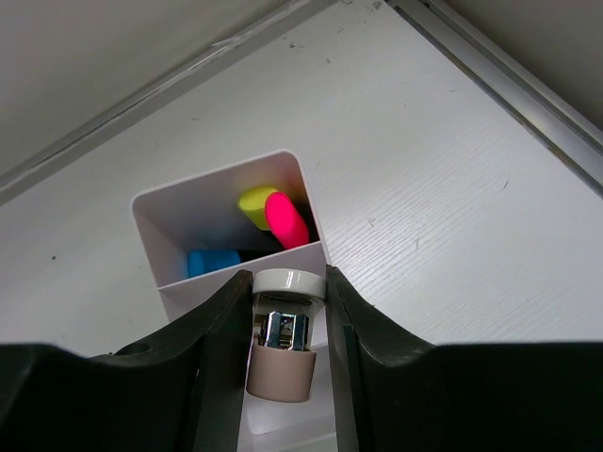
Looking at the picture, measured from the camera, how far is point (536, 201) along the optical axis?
0.30 m

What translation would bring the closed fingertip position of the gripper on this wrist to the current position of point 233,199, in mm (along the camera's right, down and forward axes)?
(-37, -37, 73)

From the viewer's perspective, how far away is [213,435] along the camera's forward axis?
85 millimetres

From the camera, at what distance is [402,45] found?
1.231ft

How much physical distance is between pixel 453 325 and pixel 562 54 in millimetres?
262

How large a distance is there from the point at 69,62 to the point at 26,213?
0.15 metres

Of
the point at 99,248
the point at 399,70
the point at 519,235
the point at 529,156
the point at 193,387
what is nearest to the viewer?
the point at 193,387

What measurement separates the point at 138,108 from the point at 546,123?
0.40m

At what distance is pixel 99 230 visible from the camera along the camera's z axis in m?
0.35

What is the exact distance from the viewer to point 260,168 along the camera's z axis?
20.3 centimetres

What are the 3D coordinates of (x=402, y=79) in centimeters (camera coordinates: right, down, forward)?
(9.7, -14.6, 36.1)

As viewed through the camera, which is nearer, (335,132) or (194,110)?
(335,132)

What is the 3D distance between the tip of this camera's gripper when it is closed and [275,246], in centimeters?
13.0

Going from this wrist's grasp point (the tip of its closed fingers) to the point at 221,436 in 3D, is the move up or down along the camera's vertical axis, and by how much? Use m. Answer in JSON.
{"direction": "down", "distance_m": 0.032}

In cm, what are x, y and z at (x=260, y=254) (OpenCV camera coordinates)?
(-3.2, 1.9, 27.6)

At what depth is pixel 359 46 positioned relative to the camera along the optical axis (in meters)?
0.38

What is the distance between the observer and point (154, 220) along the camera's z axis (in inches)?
8.46

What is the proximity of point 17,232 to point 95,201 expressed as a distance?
0.273 feet

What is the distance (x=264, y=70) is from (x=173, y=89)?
3.93 inches

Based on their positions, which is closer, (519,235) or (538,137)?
(519,235)

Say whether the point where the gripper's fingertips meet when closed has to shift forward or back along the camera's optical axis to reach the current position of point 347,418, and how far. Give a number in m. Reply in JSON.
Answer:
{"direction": "back", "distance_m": 0.060}

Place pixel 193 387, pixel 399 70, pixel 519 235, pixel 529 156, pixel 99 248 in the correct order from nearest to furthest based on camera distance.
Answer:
1. pixel 193 387
2. pixel 519 235
3. pixel 529 156
4. pixel 99 248
5. pixel 399 70

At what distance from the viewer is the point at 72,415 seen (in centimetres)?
4.0

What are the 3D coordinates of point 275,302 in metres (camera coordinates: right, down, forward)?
(-0.010, 0.026, 0.130)

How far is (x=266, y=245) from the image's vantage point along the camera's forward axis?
0.28 metres

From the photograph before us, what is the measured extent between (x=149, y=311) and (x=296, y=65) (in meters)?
0.28
